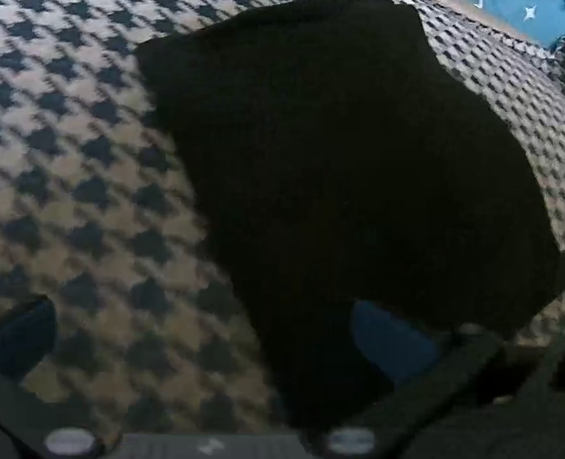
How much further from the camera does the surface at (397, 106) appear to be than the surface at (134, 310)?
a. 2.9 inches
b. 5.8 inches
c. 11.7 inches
a.
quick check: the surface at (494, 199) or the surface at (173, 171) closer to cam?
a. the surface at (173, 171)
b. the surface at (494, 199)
a.
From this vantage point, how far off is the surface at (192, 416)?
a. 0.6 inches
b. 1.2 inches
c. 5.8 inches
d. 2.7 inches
c.
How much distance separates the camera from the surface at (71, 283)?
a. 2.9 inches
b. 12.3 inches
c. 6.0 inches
c.
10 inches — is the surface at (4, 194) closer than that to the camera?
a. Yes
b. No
a.
